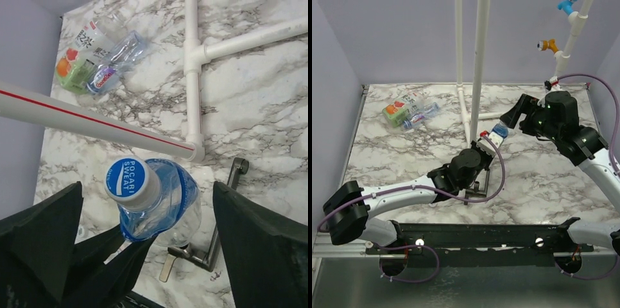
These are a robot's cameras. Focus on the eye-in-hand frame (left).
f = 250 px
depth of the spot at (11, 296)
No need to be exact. Depth: 3 in.
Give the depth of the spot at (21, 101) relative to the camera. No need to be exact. 7 in or so.
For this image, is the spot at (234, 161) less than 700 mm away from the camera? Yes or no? Yes
